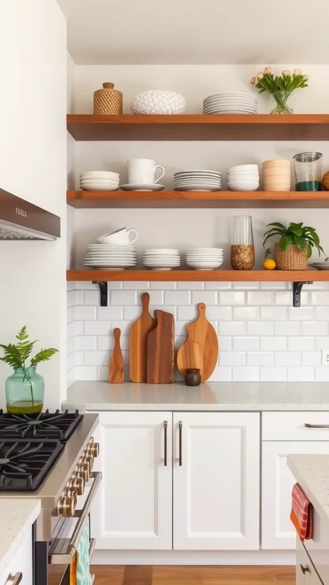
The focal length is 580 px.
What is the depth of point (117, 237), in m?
3.059
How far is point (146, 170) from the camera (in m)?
3.059
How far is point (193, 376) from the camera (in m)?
3.158
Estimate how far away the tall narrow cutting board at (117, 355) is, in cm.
328.7
